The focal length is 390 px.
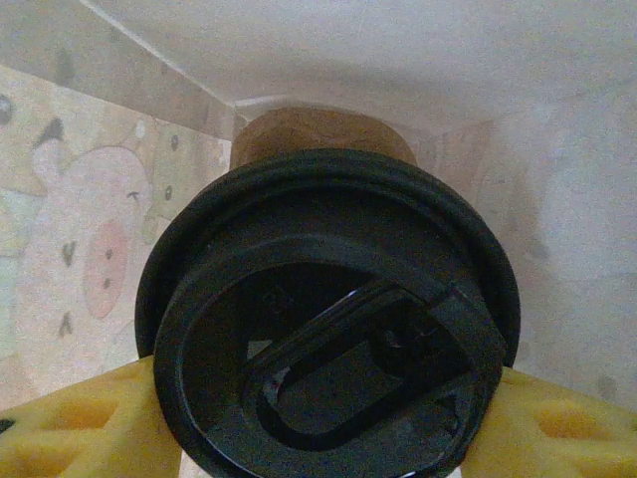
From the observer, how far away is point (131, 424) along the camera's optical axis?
69 millimetres

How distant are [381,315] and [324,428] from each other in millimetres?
29

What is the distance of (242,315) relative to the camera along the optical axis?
0.076 meters

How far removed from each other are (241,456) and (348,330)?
3.9cm

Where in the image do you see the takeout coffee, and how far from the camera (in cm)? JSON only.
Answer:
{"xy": [328, 329], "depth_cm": 7.3}

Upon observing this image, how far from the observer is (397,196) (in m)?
0.081

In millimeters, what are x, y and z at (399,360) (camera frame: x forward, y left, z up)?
(76, -16, -24)

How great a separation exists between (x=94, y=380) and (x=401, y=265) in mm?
65

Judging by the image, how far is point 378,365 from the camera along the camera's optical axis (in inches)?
3.02

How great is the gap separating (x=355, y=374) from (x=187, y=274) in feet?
0.125

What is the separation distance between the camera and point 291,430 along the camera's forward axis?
83 mm

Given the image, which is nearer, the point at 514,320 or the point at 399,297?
the point at 399,297

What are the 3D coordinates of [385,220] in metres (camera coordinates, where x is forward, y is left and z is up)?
(0.076, -0.013, 0.004)

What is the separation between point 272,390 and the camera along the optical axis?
0.079m

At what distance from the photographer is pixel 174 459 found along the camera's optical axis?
0.090 metres

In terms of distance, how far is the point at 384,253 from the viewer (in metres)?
0.066
